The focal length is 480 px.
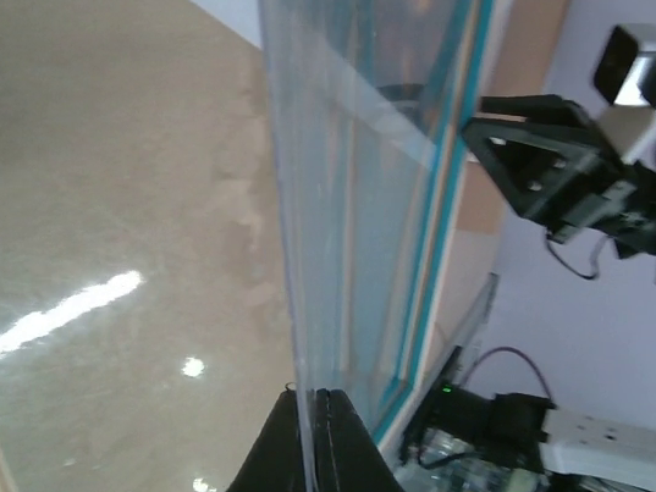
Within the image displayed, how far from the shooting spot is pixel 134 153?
119 millimetres

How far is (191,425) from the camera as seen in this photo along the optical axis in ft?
0.58

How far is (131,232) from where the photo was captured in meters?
0.12

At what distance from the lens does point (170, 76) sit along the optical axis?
12.1 cm

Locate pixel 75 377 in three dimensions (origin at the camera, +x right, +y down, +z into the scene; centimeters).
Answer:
(-6.7, 3.5, 12.3)

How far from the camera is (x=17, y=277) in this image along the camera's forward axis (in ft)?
0.33

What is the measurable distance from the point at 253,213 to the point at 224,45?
0.191 feet

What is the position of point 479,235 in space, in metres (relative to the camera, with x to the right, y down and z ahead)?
(0.185, -0.013, 0.593)

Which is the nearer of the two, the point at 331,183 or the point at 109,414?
the point at 109,414

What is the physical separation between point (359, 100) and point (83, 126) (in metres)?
0.14

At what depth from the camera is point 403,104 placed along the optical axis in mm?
260

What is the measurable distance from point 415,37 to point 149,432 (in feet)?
0.72

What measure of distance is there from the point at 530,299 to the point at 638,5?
1.570 feet

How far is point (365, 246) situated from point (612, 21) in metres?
0.61

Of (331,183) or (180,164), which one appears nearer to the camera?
(180,164)

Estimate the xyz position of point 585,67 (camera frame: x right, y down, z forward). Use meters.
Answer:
(0.369, -0.256, 0.696)

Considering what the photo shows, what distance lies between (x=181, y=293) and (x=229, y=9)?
8.6cm

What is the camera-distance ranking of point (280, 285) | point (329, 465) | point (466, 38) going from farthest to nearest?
point (466, 38), point (280, 285), point (329, 465)

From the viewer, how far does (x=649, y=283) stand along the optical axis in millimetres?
763

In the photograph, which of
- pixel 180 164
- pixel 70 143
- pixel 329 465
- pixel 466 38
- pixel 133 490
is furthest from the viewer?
pixel 466 38

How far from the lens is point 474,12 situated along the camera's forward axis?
11.46 inches

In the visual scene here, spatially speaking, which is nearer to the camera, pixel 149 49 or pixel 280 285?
pixel 149 49

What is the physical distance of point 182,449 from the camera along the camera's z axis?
0.18 metres
